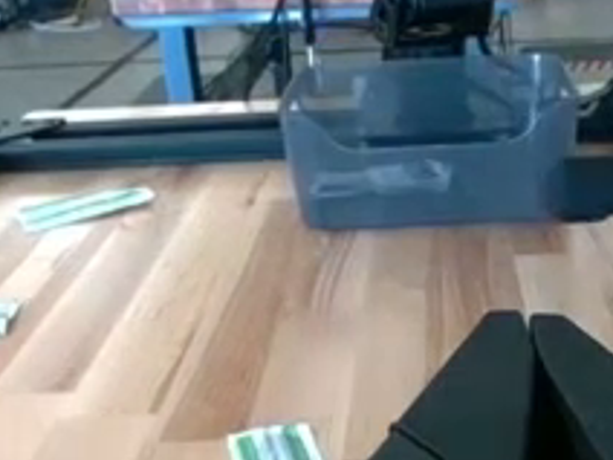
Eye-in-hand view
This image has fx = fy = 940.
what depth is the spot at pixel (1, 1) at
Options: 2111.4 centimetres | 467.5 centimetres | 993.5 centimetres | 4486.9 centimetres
467.5 centimetres
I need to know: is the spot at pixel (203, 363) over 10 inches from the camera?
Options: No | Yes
Yes
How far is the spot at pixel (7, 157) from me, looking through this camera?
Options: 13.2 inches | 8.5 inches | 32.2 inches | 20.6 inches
32.2 inches
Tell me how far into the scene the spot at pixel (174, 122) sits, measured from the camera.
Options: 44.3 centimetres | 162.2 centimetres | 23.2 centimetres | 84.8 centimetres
84.8 centimetres
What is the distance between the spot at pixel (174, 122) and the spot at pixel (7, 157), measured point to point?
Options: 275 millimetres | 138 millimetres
138 millimetres
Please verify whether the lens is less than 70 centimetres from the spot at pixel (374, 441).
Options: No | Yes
Yes
